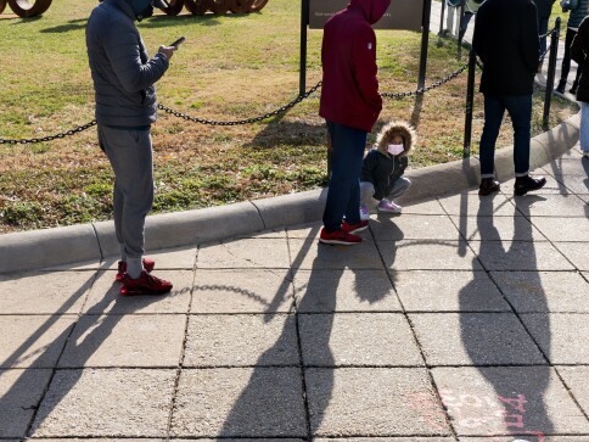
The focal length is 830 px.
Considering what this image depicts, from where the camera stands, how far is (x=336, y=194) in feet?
19.7

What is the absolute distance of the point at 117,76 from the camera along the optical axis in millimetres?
4660

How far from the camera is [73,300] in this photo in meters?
5.16

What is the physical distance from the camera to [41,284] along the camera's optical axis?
5.39 meters

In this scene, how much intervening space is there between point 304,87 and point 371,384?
24.3 feet

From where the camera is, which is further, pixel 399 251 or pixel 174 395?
pixel 399 251

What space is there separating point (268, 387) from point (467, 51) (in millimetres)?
12220

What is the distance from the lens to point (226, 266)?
5.73 m

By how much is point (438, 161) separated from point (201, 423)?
15.9 feet

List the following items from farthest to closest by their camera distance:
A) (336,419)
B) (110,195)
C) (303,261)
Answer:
(110,195)
(303,261)
(336,419)

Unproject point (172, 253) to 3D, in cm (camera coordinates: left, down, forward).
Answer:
(89, 24, 597)

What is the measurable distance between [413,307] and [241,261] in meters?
1.33

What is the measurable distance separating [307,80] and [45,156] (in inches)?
197

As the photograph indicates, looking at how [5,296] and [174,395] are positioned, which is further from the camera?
[5,296]

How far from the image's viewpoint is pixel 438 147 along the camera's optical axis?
848 centimetres

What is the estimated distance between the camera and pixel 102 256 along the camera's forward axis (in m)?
5.87

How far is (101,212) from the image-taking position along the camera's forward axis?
654 centimetres

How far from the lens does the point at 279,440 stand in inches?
145

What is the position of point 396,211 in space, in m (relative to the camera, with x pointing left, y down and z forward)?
(-0.82, -0.08, 6.81)

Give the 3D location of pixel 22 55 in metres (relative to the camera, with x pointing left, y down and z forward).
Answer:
(4.94, -3.01, 14.76)

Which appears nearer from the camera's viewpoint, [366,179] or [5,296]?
[5,296]

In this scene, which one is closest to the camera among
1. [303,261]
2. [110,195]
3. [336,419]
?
[336,419]

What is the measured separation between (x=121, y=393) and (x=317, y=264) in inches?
82.8
